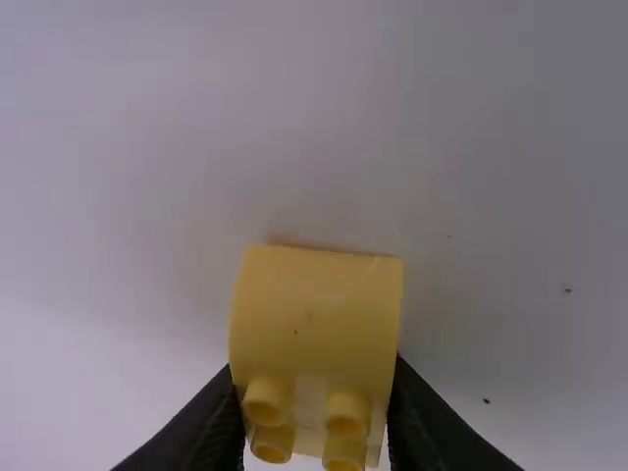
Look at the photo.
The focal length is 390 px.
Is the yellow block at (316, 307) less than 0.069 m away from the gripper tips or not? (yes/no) Yes.
